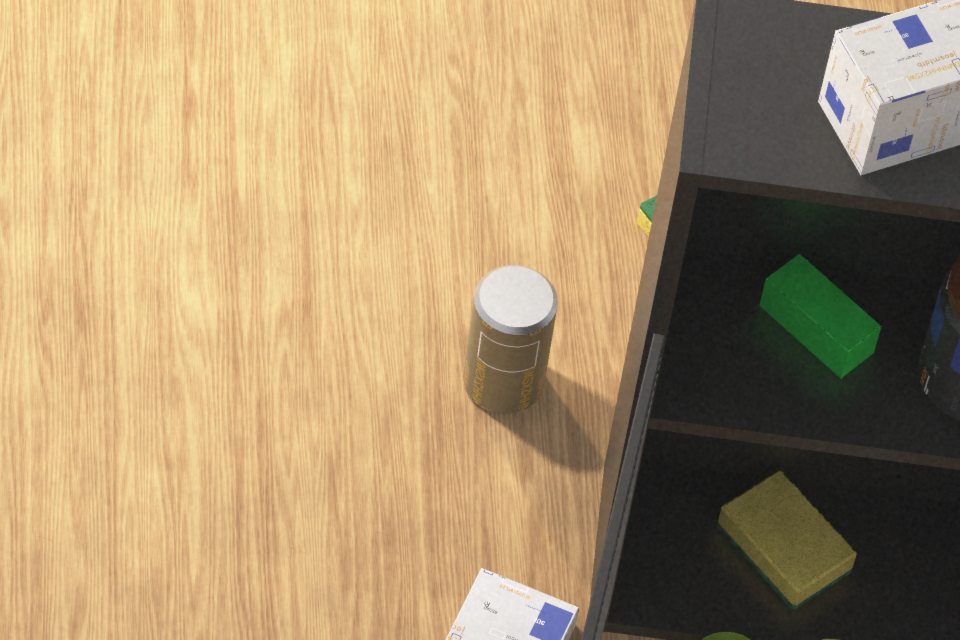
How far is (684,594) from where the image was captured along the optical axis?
308.2 cm

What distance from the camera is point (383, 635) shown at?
3.056 meters

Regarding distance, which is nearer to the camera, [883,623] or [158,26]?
[883,623]

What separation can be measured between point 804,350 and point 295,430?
1.592 feet

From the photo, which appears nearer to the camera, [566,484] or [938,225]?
[938,225]

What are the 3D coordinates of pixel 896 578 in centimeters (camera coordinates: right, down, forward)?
(32.7, 20.3, 310.5)

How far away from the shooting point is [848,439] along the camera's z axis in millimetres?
2823

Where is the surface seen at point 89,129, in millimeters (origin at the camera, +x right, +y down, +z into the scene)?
(-326, -159, 3307)

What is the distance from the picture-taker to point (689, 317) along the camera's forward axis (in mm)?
2872

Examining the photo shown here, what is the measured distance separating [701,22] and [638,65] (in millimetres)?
741

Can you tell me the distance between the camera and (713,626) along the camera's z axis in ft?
10.064

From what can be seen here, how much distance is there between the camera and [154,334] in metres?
3.196

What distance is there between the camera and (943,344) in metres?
2.788

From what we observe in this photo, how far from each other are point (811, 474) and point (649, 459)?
0.423ft

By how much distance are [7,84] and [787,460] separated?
2.423ft

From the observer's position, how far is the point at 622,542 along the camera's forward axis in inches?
114.26

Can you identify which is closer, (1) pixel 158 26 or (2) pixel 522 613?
(2) pixel 522 613
